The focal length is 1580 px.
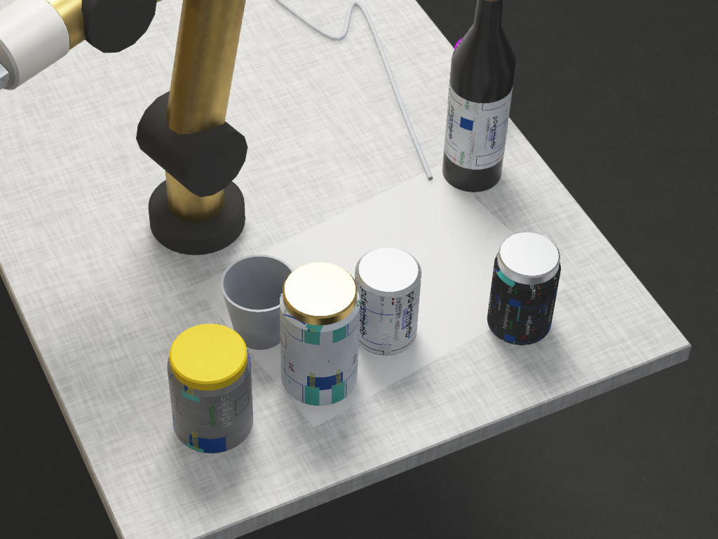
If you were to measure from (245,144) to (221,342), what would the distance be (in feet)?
0.94

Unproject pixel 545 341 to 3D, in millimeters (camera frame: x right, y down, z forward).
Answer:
(216, 83, 1833)

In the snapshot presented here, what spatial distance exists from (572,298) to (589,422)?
841mm

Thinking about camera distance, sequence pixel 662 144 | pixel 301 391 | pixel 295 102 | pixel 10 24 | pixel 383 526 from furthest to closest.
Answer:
1. pixel 662 144
2. pixel 383 526
3. pixel 295 102
4. pixel 301 391
5. pixel 10 24

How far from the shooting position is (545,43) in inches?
131.42

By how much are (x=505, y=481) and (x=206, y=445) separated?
39.13 inches

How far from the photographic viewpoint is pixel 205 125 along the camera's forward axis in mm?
1794

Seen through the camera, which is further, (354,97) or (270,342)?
(354,97)

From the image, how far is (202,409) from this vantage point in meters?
1.65

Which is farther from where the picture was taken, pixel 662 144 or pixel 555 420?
pixel 662 144

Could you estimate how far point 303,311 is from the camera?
5.422ft

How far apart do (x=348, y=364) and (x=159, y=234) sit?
0.33 m

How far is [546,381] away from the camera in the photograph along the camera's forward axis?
1.79 metres

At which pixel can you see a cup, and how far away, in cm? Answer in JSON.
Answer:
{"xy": [255, 293], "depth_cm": 183.3}

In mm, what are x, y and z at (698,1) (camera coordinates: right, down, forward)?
(741, -583, 3445)

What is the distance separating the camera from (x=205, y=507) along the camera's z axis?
167.0cm

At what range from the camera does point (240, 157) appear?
6.059 feet

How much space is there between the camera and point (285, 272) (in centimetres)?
179.9
